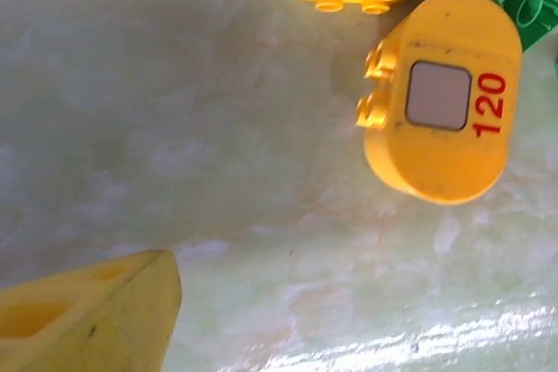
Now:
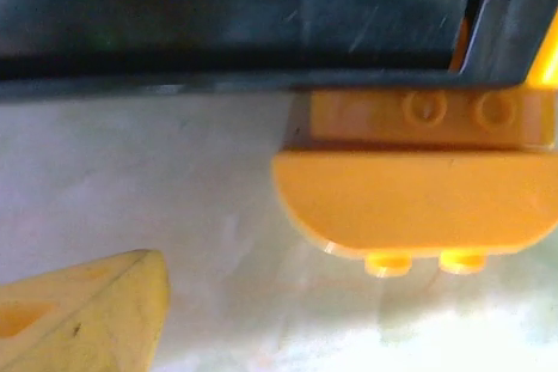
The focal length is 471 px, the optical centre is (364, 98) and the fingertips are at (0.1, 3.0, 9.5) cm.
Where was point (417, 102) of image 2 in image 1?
out of view
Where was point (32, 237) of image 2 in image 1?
out of view
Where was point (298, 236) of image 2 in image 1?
[270, 7]
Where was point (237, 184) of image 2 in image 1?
out of view
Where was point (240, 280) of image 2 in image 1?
[229, 37]
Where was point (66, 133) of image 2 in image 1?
out of view
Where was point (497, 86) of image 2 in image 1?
out of view
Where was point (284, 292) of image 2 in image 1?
[261, 48]
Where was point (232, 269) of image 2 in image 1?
[223, 28]
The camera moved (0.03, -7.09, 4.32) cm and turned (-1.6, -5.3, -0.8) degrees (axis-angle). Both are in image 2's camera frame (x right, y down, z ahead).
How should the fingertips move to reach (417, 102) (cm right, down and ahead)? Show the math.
In image 1: out of view, so can't triangulate
Depth ~ 10.3 cm
Right of the camera = (x - centre x) * depth / focal length = (417 - 364) * 10.3 / 471 = 1.2 cm
Down from the camera = (y - centre y) * depth / focal length = (102 - 98) * 10.3 / 471 = 0.1 cm
From the fingertips = (right, down, depth) - fingertips = (1.2, 0.1, 10.3) - (0.1, 3.0, 9.5) = (1.1, -2.9, 0.8) cm
Would closing now pinch that exact spot? no
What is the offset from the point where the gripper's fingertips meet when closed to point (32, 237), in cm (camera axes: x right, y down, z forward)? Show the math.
In image 1: out of view, so can't triangulate
Depth ~ 11.1 cm
Right of the camera = (x - centre x) * depth / focal length = (32 - 364) * 11.1 / 471 = -7.8 cm
Down from the camera = (y - centre y) * depth / focal length = (237 - 98) * 11.1 / 471 = 3.3 cm
From the fingertips = (right, down, depth) - fingertips = (-7.8, 3.3, 11.1) - (0.1, 3.0, 9.5) = (-7.9, 0.3, 1.6) cm
Would closing now pinch that exact spot? no
